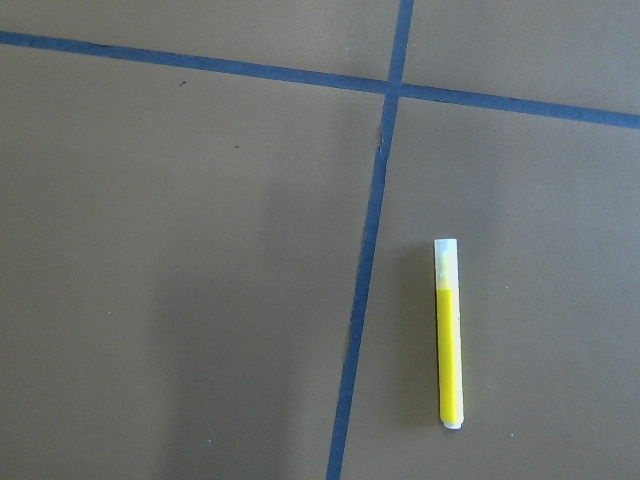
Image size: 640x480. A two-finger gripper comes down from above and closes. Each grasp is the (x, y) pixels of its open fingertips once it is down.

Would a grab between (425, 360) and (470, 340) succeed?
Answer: Yes

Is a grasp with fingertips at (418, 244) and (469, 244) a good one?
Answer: No

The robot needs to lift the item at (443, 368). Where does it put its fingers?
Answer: [[421, 332], [473, 331]]

